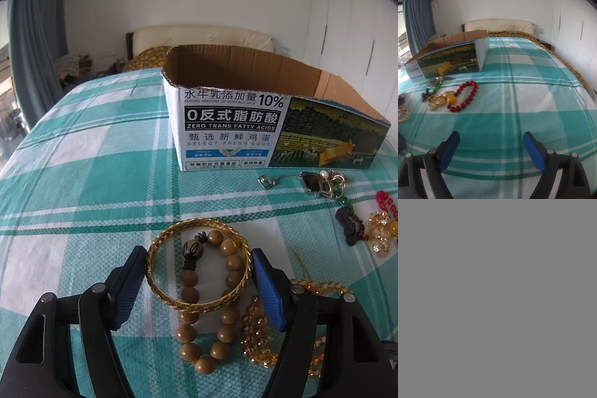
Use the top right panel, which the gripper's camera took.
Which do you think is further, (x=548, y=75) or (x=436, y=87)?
(x=548, y=75)

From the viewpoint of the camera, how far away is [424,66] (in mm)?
199

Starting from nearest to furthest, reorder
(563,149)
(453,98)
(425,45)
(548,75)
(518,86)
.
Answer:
(563,149)
(453,98)
(518,86)
(548,75)
(425,45)

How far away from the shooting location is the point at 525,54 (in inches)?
13.02

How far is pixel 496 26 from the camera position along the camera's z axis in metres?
1.71

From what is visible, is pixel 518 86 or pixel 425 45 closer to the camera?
pixel 518 86

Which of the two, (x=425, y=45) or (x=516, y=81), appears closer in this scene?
(x=516, y=81)

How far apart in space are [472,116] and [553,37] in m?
2.96

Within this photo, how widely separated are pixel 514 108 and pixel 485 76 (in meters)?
0.11

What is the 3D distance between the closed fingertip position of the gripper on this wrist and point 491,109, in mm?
39

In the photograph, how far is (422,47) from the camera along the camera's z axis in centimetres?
116.7

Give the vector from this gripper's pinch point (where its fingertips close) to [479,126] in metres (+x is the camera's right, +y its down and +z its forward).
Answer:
(-0.019, -0.006, 0.006)

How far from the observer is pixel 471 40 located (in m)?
0.33

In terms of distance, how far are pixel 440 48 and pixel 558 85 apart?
0.48 meters

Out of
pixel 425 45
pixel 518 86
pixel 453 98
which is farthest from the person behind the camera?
pixel 425 45

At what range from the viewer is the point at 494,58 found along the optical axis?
0.29 metres

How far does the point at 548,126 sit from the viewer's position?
12.7 centimetres

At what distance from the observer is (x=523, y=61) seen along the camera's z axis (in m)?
0.28

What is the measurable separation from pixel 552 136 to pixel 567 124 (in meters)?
0.04

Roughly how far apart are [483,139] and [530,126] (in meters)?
0.07

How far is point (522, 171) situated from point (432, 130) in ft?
0.49

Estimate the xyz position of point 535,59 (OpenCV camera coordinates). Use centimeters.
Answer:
(13.7, -14.5, 29.6)

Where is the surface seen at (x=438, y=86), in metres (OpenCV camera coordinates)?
(-0.146, -0.035, 0.203)

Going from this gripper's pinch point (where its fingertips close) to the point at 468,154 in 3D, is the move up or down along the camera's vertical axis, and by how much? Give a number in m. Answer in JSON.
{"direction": "down", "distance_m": 0.026}

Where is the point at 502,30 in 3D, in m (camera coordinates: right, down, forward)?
(0.148, -1.646, 1.775)

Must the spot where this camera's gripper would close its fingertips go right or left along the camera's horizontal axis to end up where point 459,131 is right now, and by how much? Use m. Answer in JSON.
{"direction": "left", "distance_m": 0.049}

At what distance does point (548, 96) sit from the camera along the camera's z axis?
0.561 ft
